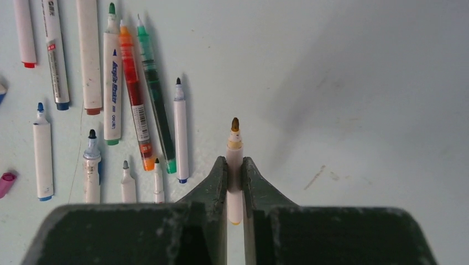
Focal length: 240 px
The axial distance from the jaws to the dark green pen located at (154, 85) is 2.4 in.
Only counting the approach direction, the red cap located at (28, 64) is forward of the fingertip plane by 3.6 in.
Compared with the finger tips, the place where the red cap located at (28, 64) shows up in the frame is higher.
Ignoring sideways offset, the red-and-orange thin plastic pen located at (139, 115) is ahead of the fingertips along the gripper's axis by 2.0 in.
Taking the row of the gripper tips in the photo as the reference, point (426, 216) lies below it.
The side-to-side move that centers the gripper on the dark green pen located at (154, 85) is 2.4 in left.
